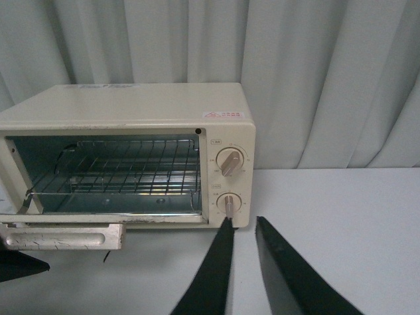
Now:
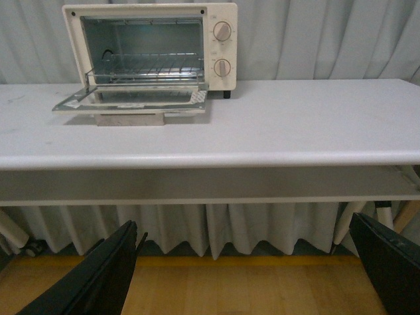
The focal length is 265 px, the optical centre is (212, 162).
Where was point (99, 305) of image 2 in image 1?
on the gripper
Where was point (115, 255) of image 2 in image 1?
on the gripper
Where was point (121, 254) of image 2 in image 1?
on the gripper
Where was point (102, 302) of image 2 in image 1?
on the gripper
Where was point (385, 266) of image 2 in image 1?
on the gripper
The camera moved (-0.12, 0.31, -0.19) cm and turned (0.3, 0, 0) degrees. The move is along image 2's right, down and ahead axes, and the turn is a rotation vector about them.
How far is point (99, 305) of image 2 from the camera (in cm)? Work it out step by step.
Same point in image 1: it moves with the camera, so can't triangulate
Estimated depth ≈ 7.3 cm
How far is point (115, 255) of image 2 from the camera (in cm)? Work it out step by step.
Same point in image 1: it moves with the camera, so can't triangulate
Estimated depth ≈ 8.1 cm
